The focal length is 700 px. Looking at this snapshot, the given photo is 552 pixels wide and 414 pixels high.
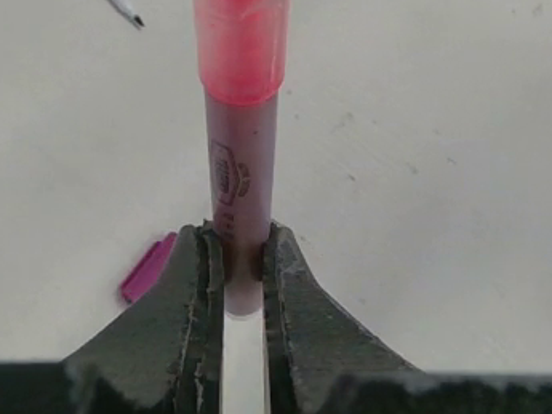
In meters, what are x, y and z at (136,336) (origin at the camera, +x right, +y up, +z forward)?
(-0.018, -0.016, 0.090)

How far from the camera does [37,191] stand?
337 mm

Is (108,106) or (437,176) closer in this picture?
(108,106)

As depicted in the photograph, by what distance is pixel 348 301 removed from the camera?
0.37 metres

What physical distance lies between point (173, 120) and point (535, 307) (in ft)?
0.76

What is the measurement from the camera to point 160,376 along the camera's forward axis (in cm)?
7.6

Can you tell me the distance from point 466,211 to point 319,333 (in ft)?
1.13

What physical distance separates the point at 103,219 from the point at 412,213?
0.17 meters

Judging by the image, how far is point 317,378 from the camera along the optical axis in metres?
0.08

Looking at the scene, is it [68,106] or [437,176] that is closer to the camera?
[68,106]

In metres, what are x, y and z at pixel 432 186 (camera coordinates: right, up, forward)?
(0.093, 0.013, 0.418)

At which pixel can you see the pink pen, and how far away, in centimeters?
(237, 187), 11.9 centimeters

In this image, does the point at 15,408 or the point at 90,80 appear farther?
the point at 90,80

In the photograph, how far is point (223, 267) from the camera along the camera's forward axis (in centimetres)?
12.9

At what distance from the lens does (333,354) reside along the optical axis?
0.08 m

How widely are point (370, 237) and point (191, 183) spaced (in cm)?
10.4

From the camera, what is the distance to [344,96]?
423mm

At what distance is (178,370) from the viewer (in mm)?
79
